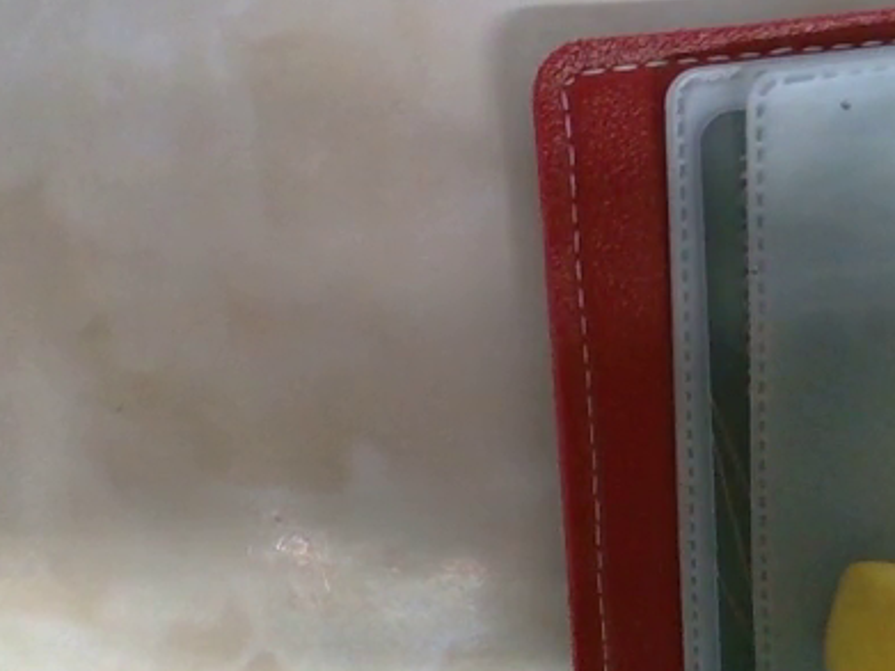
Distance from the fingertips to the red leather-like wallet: 5.8 cm.
